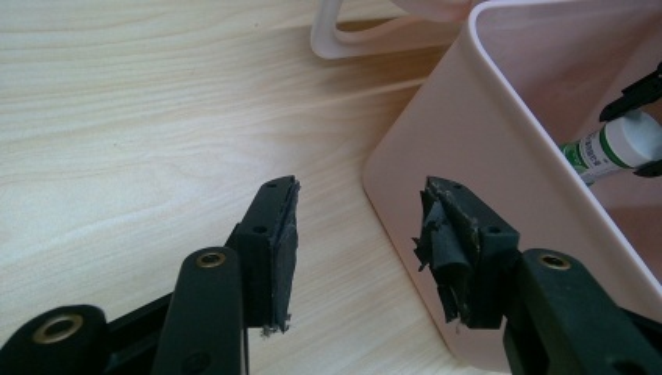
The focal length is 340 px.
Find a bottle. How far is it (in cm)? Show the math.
Pixel: (622, 147)
Edges: (605, 125), (626, 167)
Apparent size = √((626 - 605)² + (167 - 125)²) = 47 px
Actual size ≈ 3.3 cm
Distance from the camera = focal length × actual size / apparent size = 340 × 3.3 / 47 = 23.9 cm
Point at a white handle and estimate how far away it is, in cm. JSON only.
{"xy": [409, 33], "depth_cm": 27.3}
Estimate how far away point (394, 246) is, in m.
0.218
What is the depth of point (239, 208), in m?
0.203
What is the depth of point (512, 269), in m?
0.075
